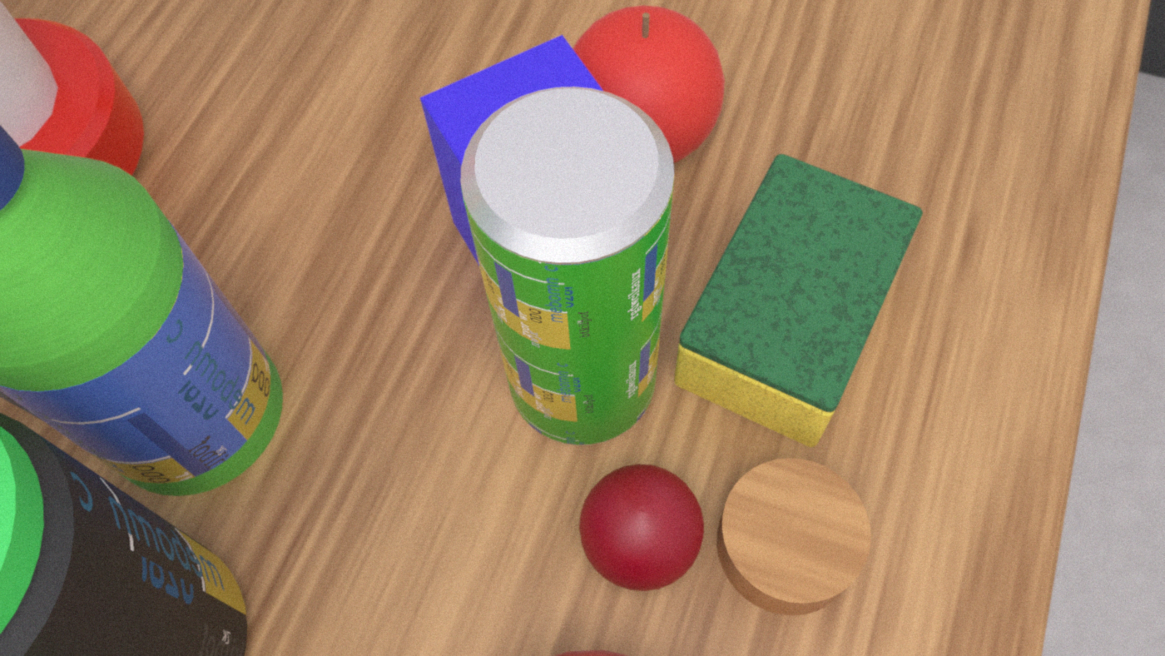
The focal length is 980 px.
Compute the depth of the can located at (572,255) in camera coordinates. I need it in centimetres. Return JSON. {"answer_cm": 23.2}
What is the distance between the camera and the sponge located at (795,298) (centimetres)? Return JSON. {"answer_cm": 32.9}
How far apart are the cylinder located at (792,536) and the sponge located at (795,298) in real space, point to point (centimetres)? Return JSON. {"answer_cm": 7.8}
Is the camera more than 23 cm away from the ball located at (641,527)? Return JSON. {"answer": true}
